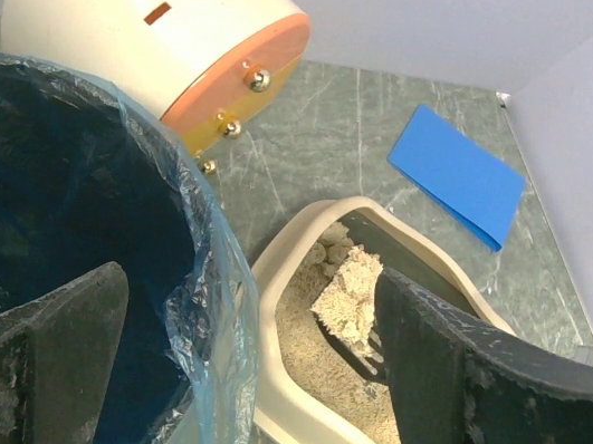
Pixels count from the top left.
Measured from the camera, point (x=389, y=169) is 74.1 centimeters away.
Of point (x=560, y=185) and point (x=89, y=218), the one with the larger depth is point (x=560, y=185).
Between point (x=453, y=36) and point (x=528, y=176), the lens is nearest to point (x=453, y=36).
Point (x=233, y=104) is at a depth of 43.6 centimeters.
